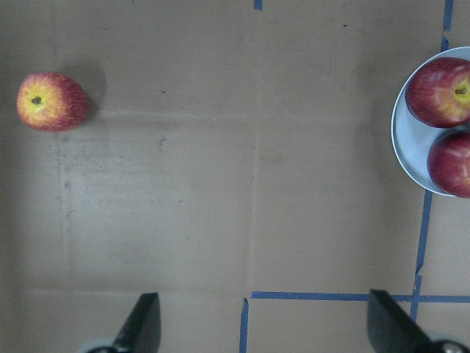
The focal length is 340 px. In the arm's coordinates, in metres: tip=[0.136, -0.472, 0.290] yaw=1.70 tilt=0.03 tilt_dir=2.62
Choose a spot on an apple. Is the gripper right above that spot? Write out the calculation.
Apple: at (51, 101)
Going straight down, the gripper lands at: (244, 203)
Offset right in the picture ≈ -0.206 m
Offset up in the picture ≈ 0.127 m
Picture right, in the arm's axes = (cos(yaw), sin(yaw)) = (cos(1.70), sin(1.70)) = (-0.129, 0.992)
Picture up, in the arm's axes = (-sin(yaw), cos(yaw)) = (-0.992, -0.129)
Move = offset right · picture right + offset up · picture up = -0.206 · (-0.129, 0.992) + 0.127 · (-0.992, -0.129) = (-0.099, -0.221) m
Target = tip + move = (0.136, -0.472) + (-0.099, -0.221) = (0.037, -0.693) m
Length of the move = √((-0.099)² + (-0.221)²) = 0.242 m
Lined up (within 0.02 m)? 0.242 ≥ 0.02, so no
